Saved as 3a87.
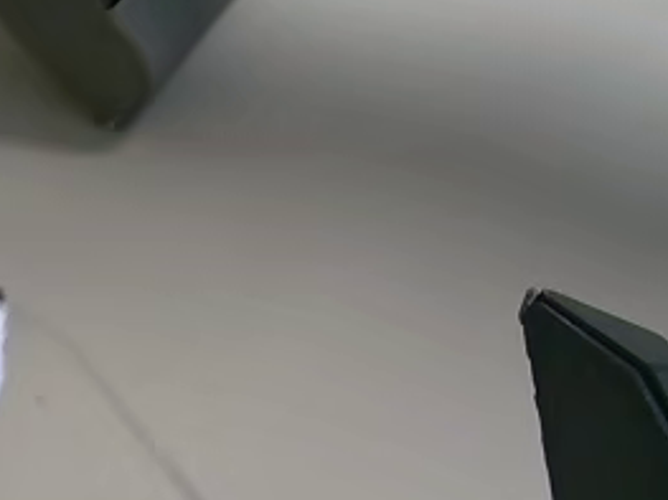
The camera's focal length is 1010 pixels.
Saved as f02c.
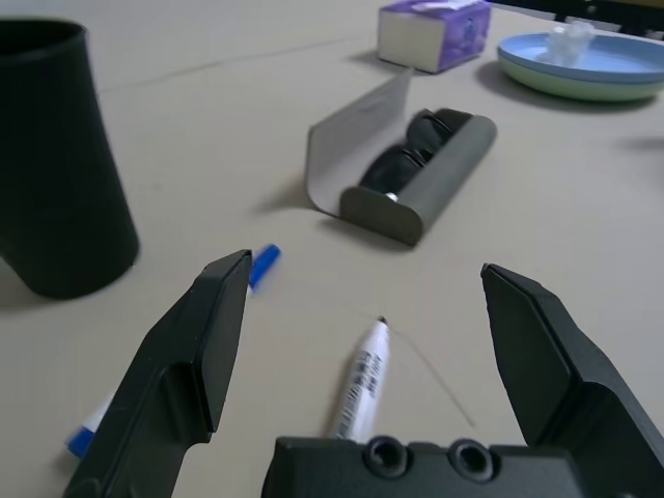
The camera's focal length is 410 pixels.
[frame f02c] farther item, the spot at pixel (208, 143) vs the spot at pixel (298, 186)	spot at pixel (208, 143)
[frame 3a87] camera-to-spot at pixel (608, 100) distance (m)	0.271
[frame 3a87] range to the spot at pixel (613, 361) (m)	0.107
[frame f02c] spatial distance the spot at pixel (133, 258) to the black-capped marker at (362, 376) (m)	0.150
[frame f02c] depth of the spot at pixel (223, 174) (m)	0.327
